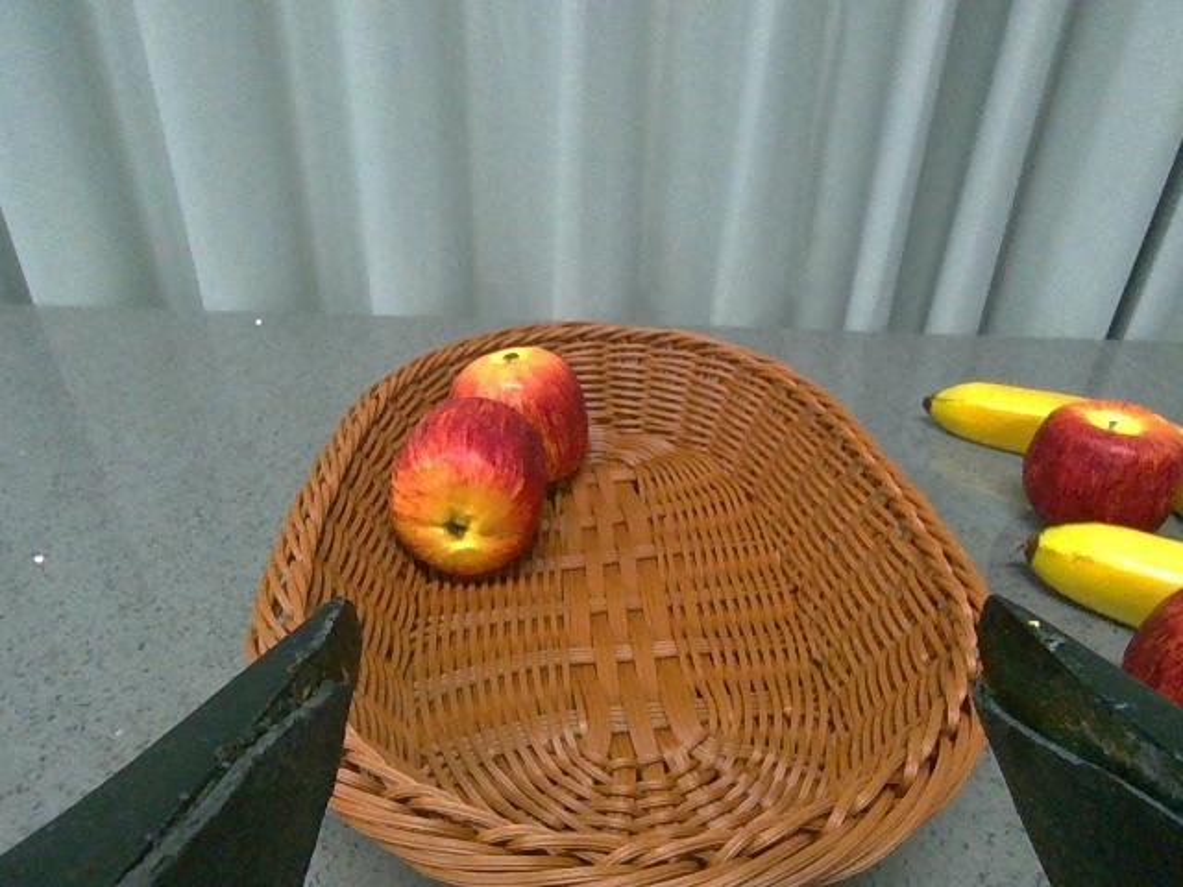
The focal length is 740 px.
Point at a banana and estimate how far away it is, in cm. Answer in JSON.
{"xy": [1111, 568], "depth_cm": 32.1}
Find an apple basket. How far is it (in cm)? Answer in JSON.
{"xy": [708, 688], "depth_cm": 27.0}
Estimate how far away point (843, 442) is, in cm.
33.4
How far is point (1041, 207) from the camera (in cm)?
62.2
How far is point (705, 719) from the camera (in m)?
0.257
